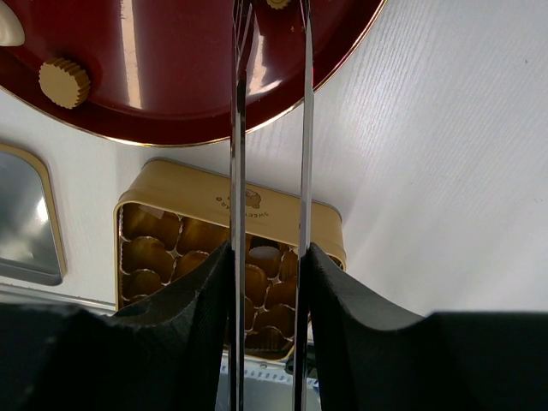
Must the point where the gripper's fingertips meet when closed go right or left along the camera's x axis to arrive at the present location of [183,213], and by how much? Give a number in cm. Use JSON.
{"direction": "left", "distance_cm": 6.2}

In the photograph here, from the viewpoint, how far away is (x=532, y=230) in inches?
11.58

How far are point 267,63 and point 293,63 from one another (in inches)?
0.67

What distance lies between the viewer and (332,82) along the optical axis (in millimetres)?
228

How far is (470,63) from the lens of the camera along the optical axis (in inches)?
8.39

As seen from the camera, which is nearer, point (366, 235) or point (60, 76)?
point (60, 76)

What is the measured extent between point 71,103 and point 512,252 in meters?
0.390

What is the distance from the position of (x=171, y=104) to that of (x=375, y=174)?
0.166m

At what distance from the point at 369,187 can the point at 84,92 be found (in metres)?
0.225

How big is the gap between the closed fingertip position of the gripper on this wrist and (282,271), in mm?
133

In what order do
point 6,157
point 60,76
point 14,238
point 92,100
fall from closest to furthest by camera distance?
point 60,76, point 92,100, point 6,157, point 14,238

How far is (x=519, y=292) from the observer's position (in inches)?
13.66

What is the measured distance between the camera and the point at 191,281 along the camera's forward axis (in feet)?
0.310

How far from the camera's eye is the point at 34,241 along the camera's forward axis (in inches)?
13.82

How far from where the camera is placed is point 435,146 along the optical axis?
25.1 centimetres

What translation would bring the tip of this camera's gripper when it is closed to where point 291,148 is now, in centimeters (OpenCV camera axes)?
(1.5, -6.2, 11.3)

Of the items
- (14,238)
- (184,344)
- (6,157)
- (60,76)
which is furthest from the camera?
(14,238)

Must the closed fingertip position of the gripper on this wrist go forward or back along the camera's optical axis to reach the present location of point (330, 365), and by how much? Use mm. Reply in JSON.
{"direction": "back", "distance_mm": 80}

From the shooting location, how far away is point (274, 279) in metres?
0.277

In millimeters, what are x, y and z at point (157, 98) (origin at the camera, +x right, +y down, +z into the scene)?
(-84, -77, 240)

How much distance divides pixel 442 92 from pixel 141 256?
268 mm

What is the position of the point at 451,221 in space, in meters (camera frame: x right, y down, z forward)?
(0.156, 0.014, 0.295)

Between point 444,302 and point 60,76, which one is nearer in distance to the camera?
point 60,76

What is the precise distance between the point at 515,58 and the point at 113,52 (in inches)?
10.27

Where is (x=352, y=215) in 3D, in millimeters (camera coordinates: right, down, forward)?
(69, 9, 300)

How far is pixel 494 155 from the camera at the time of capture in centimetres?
25.2

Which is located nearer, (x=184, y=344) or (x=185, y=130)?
(x=184, y=344)
